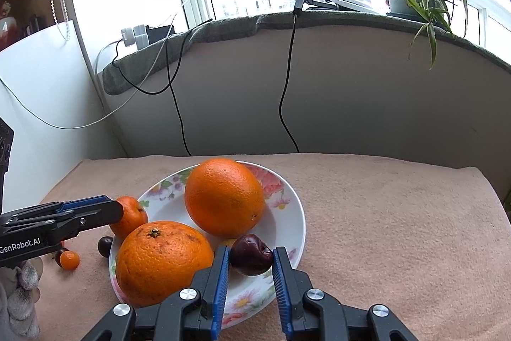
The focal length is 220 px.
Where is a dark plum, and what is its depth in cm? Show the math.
Pixel: (251, 254)
Edge pixels: (234, 241), (265, 272)
Size in the image = sqrt((265 - 234)**2 + (272 - 241)**2) = 44 px
Real size ~ 2.4 cm
Depth = focal length * real size / size in the image = 220 * 2.4 / 44 = 12.0 cm
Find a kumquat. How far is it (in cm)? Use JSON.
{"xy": [70, 260], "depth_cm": 19.7}
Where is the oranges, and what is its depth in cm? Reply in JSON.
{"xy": [164, 261], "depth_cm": 11.8}
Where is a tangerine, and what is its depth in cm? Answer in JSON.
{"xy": [130, 216], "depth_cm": 17.3}
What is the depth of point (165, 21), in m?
0.656
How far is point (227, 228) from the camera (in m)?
0.167
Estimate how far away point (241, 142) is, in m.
0.446
